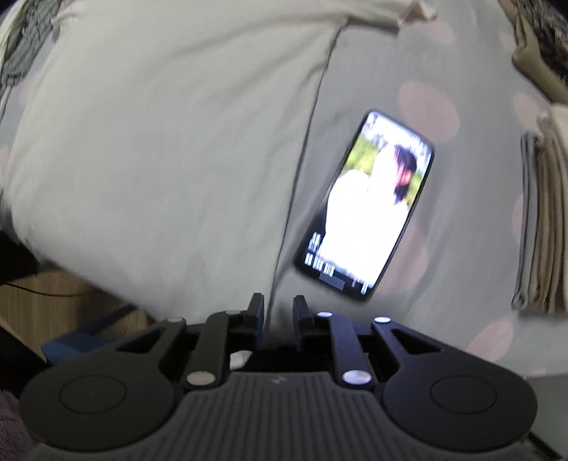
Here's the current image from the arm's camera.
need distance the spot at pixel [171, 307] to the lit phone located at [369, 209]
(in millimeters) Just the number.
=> 236
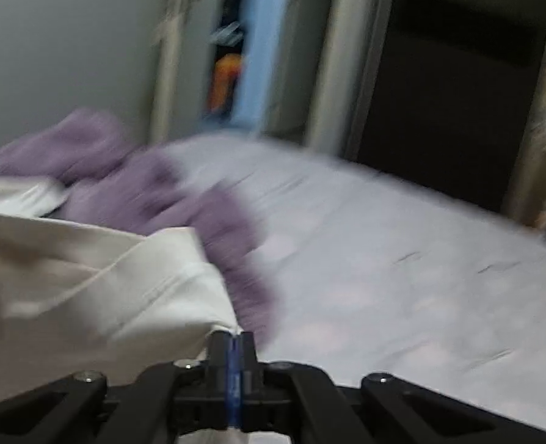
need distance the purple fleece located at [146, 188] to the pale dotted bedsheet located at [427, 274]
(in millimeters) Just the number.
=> 615
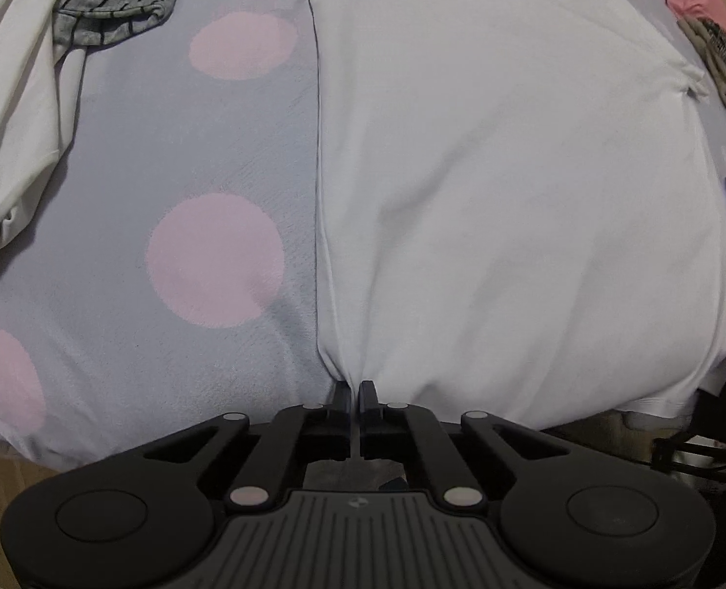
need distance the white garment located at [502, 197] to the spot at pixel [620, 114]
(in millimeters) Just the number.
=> 192
